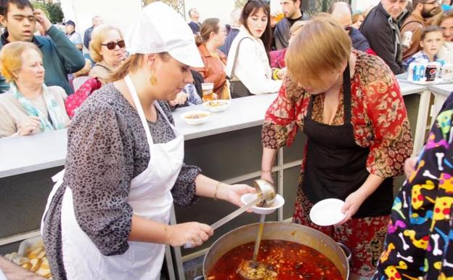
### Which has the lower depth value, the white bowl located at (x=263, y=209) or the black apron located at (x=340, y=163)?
the white bowl

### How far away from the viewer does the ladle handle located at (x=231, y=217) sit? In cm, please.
134.5 cm

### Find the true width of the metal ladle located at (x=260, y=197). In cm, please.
10.5 cm

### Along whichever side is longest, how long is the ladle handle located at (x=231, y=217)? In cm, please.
29.6 cm

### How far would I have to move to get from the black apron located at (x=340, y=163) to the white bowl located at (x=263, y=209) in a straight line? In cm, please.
41.5 cm

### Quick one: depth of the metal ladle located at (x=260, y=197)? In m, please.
1.480 m

